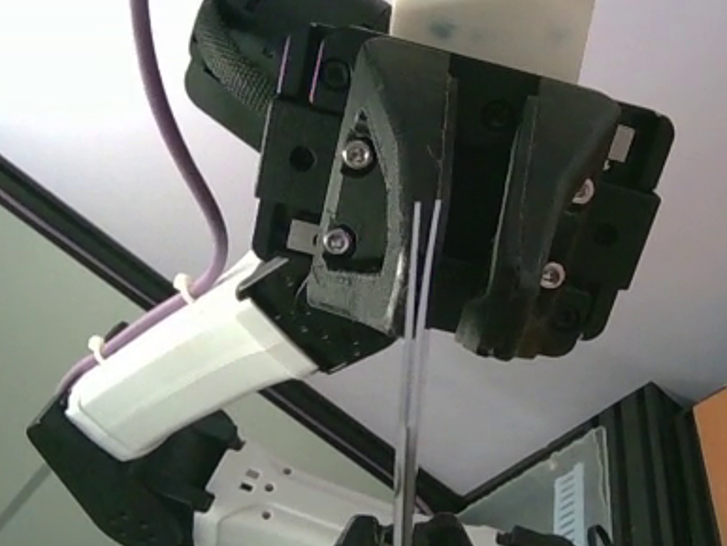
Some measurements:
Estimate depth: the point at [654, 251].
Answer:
Roughly 25.9 in.
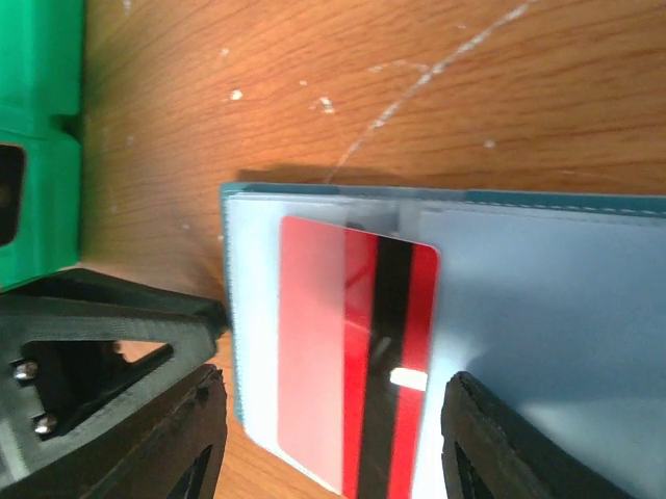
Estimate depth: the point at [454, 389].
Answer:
Roughly 3.4 in.
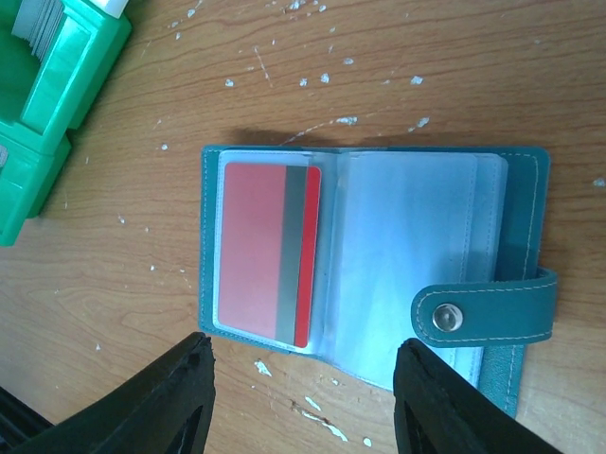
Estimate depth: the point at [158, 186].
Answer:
Roughly 9.9 in.
